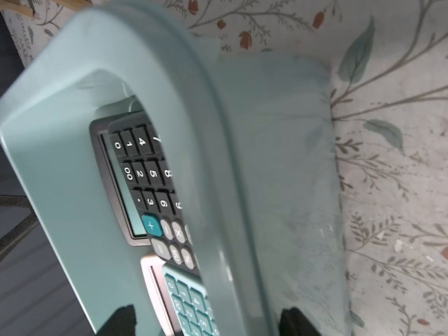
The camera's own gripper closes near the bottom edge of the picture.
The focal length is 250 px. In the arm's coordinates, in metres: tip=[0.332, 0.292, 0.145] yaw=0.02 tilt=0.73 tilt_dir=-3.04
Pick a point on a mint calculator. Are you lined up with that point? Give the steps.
Mint calculator: at (194, 306)
Where the gripper would land if it went straight down: (331, 182)
Error right in the picture ≈ -0.058 m
Error up in the picture ≈ -0.099 m
Picture right, in the arm's axes = (cos(yaw), sin(yaw)) = (cos(0.02), sin(0.02)) = (1.000, 0.020)
Picture up, in the arm's axes = (-sin(yaw), cos(yaw)) = (-0.020, 1.000)
Move = error right × picture right + error up × picture up = -0.058 × (1.000, 0.020) + (-0.099) × (-0.020, 1.000) = (-0.056, -0.100) m
New position = tip + move = (0.332, 0.292) + (-0.056, -0.100) = (0.276, 0.192) m
Distance to move = √((-0.056)² + (-0.100)²) = 0.115 m
Lined up (within 0.02 m)? 0.115 ≥ 0.02, so no
